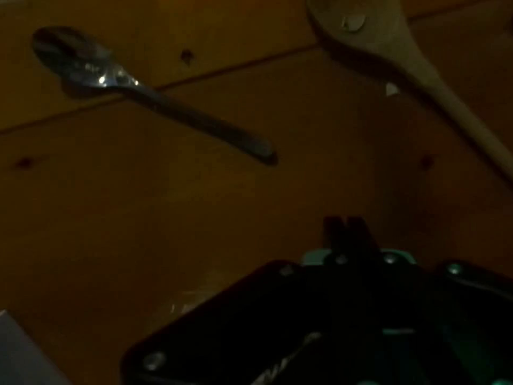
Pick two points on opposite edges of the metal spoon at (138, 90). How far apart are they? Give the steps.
Actual size ~ 18.1 cm
Opposite edges: (33, 34), (275, 163)
Apparent size = sqrt((275 - 33)**2 + (163 - 34)**2) = 274 px
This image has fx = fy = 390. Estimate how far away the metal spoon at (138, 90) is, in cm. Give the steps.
Depth = focal length * actual size / apparent size = 390 * 18.1 / 274 = 25.8 cm
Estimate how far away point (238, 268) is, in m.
0.304
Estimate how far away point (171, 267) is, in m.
0.301
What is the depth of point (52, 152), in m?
0.283
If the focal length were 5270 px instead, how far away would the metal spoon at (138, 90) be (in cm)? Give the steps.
Depth = focal length * actual size / apparent size = 5270 * 18.1 / 274 = 348.1 cm
